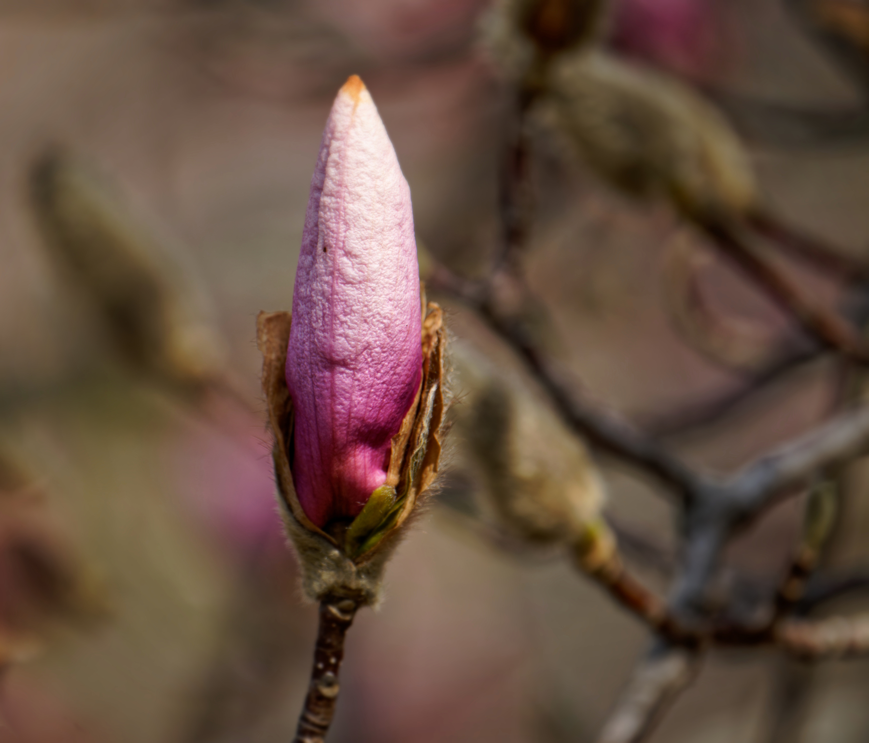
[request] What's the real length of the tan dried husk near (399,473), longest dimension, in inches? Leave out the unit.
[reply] 1.3
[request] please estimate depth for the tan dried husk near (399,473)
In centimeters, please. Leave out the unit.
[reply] 13.5
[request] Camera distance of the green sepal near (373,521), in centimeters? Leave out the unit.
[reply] 13.6
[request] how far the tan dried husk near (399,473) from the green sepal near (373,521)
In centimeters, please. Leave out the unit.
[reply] 0.6
